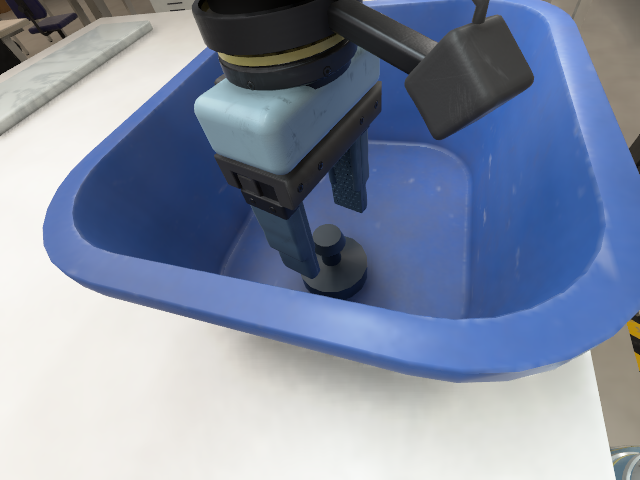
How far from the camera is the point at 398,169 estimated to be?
37.6cm

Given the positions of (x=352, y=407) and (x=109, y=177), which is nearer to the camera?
(x=109, y=177)

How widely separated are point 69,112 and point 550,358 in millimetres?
945

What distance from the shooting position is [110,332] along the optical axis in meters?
0.337

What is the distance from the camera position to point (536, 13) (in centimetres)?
25.1

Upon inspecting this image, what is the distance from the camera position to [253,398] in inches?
10.77

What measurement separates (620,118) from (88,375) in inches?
107.13

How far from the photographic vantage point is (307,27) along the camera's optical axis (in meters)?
0.109

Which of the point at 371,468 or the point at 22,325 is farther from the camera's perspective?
the point at 22,325

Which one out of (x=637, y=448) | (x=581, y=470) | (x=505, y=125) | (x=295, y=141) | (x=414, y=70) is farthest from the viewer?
(x=637, y=448)

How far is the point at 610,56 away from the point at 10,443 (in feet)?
11.534

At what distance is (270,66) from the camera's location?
4.81 inches

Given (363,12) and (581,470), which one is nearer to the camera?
(363,12)

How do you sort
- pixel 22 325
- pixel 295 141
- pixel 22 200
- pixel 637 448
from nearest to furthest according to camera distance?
pixel 295 141, pixel 22 325, pixel 22 200, pixel 637 448

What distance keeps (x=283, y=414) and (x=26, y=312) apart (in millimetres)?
344

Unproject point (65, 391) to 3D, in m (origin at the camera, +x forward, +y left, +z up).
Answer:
(0.304, 0.249, -0.148)

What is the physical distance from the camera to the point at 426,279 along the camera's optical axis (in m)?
0.281

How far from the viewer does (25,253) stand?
0.436 metres

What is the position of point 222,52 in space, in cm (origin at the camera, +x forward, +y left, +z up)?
(12.0, 3.8, 7.3)

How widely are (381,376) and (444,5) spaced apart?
351 millimetres

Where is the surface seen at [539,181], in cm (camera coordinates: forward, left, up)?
(18.9, -13.4, 3.6)

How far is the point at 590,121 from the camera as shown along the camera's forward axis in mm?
162

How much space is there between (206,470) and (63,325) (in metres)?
0.243
